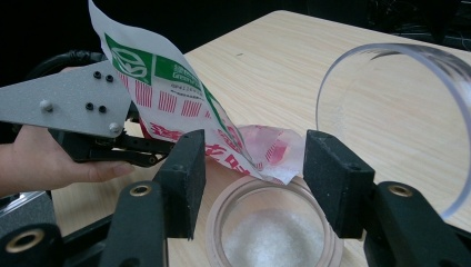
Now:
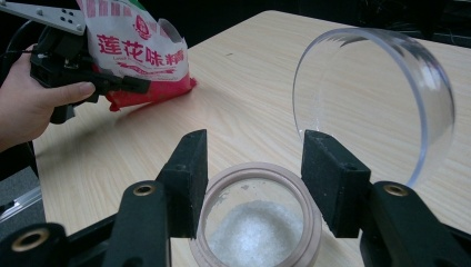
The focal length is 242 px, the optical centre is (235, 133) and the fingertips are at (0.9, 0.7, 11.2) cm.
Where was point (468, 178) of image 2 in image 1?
out of view
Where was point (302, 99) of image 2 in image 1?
[326, 108]
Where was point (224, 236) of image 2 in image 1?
[239, 244]
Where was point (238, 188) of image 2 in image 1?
[253, 197]
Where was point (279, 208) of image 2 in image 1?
[294, 217]
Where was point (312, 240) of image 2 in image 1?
[334, 256]
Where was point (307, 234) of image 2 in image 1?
[328, 249]
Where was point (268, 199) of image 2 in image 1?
[283, 208]
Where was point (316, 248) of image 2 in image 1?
[338, 265]
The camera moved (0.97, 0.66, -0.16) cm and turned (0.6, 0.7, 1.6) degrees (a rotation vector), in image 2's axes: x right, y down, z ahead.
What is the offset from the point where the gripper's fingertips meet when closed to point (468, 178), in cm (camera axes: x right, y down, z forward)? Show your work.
Same point in image 1: out of view, so can't triangulate
Depth by eye: about 22.7 cm
Right of the camera: about 22.0 cm
Down from the camera: about 4.3 cm
Offset = (right, down, depth) - fingertips = (22.0, 4.3, 22.7) - (0.9, 0.7, 11.2) = (21.1, 3.6, 11.5) cm
Would closing now pinch that exact spot? no
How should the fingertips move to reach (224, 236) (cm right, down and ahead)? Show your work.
Same point in image 1: (239, 244)
Lens distortion: small
Without the rotation = (239, 244) rotated by (-0.6, -0.7, -1.6) degrees = (239, 247)
Shift in x = 239 - 224 = 15 px
Pixels from centre = 239 - 235 = 4 px
Depth = (focal length * move right - pixels from centre * move ahead) / shift = (242 * 0.97 - 4 * (-0.16)) / 15 = (234.74 - (-0.64)) / 15 = 235.38 / 15 = 15.7 cm
Right of the camera = (x - centre x) * depth / focal length = (224 - 235) * 15.7 / 242 = -0.7 cm
Down from the camera = (y - centre y) * depth / focal length = (236 - 133) * 15.7 / 242 = 6.7 cm
Offset = (right, down, depth) - fingertips = (-0.7, 6.7, 15.7) - (0.9, 0.7, 11.2) = (-1.6, 6.0, 4.5) cm
Would closing now pinch that exact spot? no
